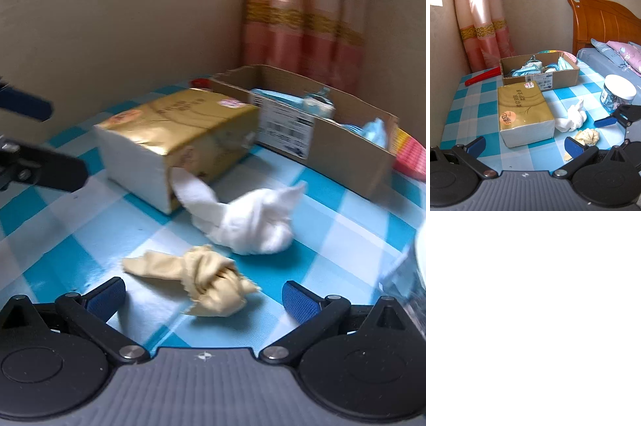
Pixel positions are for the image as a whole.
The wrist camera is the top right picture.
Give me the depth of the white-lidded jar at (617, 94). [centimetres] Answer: ~24.3cm
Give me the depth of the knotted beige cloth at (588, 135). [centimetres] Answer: ~20.7cm
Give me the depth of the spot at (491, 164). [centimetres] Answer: ~20.1cm
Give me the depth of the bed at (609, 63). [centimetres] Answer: ~81.0cm
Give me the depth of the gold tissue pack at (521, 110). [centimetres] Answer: ~21.7cm
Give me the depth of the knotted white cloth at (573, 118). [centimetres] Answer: ~24.1cm
